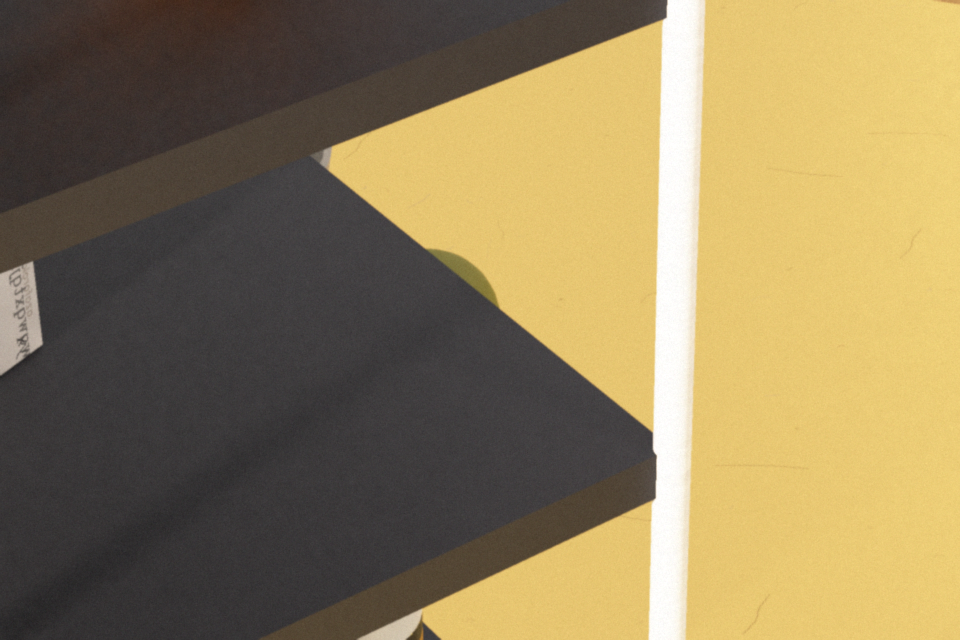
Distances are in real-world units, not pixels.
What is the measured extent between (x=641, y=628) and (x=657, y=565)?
0.622 feet

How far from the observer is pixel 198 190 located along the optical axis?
781 mm

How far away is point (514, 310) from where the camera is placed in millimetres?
1304

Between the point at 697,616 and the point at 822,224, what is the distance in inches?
10.16

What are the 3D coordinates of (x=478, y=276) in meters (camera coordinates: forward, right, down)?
(1.239, -0.001, -0.017)

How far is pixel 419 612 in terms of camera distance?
998 millimetres

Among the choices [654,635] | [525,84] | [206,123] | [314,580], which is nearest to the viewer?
[206,123]

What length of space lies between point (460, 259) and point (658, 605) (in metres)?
0.30

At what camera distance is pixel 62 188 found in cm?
75.7

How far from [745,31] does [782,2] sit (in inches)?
1.27

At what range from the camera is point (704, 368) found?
127.0 centimetres

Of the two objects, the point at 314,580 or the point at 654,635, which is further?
the point at 654,635

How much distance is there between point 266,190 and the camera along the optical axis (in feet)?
3.45

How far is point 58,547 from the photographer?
0.91 metres

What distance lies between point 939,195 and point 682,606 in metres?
0.44

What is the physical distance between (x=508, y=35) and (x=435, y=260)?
0.683 ft

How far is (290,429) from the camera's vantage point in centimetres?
94.7

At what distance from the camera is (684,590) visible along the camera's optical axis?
0.97 meters

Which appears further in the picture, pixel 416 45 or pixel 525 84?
pixel 525 84

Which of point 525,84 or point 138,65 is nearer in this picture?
point 138,65

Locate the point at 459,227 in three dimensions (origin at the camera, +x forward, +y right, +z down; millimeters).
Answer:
(1353, -9, -39)

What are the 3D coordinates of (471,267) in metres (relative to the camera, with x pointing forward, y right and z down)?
(1.241, -0.003, -0.020)

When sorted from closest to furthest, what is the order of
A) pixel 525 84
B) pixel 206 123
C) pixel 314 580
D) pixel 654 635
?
1. pixel 206 123
2. pixel 314 580
3. pixel 654 635
4. pixel 525 84
